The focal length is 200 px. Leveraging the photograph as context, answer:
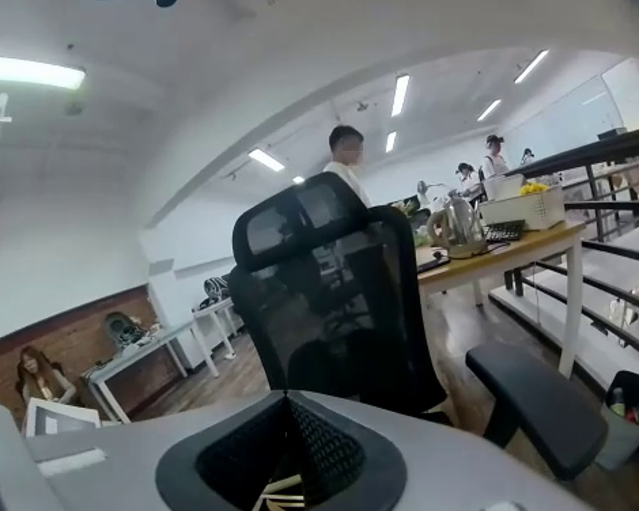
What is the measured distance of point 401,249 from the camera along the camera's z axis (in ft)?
1.634

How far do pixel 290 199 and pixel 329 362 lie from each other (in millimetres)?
445

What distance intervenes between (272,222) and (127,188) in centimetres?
312.7

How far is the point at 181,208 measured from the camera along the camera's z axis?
3.137 m

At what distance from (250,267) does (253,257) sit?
2.9 cm

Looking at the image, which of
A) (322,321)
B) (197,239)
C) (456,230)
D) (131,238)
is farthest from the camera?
(197,239)

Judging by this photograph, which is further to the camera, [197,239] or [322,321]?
[197,239]

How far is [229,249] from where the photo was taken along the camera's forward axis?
13.032ft

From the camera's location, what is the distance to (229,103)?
5.547 feet

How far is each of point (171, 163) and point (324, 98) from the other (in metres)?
1.726

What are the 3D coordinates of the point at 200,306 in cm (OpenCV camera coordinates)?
(-181.3, 74.9, 274.6)

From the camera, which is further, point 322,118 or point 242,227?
point 322,118

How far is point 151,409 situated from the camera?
1.450 m

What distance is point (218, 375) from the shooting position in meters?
1.977

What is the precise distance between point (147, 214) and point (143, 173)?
0.547 m

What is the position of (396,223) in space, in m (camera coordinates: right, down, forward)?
(0.189, -0.080, 0.506)

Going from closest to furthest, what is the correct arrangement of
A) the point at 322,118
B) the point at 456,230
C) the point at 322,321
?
1. the point at 322,321
2. the point at 456,230
3. the point at 322,118

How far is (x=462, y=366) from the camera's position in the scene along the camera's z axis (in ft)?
3.575

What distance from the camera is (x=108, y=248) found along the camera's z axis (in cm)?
175.6

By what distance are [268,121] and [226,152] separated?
1.644ft

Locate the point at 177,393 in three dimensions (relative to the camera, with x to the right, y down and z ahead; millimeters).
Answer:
(-1671, 1621, 1746)

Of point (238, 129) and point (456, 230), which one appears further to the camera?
point (238, 129)

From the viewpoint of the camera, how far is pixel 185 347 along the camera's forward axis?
2219 millimetres
